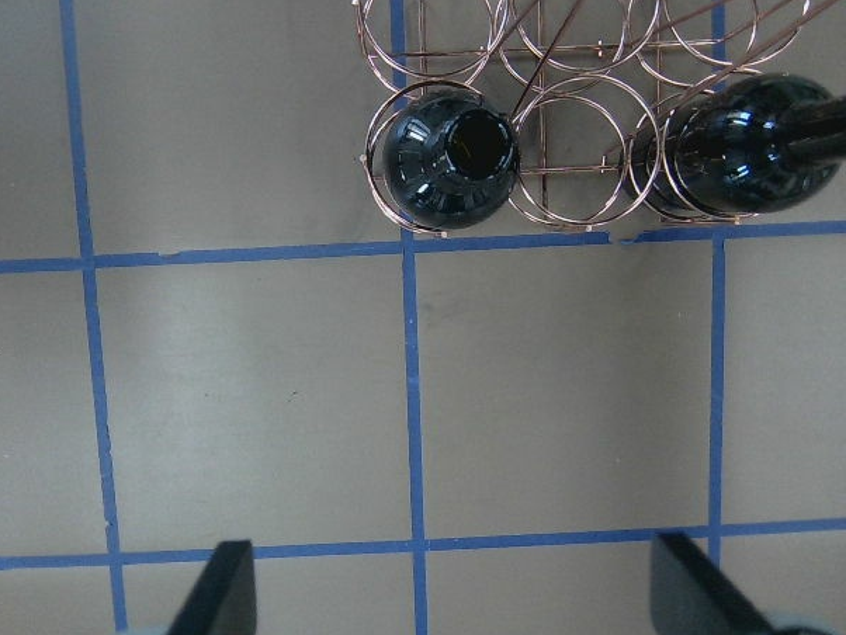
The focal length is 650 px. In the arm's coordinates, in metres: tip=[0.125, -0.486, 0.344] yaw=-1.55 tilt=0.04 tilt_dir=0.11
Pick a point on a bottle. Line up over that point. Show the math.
Bottle: at (450, 149)
Going straight down, the gripper lands at: (418, 362)
Error right in the picture ≈ 0.008 m
Error up in the picture ≈ 0.113 m
Picture right, in the arm's axes = (cos(yaw), sin(yaw)) = (cos(-1.55), sin(-1.55)) = (0.021, -1.000)
Picture up, in the arm's axes = (-sin(yaw), cos(yaw)) = (1.000, 0.021)
Move = error right × picture right + error up × picture up = 0.008 × (0.021, -1.000) + 0.113 × (1.000, 0.021) = (0.113, -0.006) m
Goal = tip + move = (0.125, -0.486) + (0.113, -0.006) = (0.238, -0.492) m
Length of the move = √(0.113² + (-0.006)²) = 0.113 m
Already lined up (within 0.02 m)? 0.113 ≥ 0.02, so no
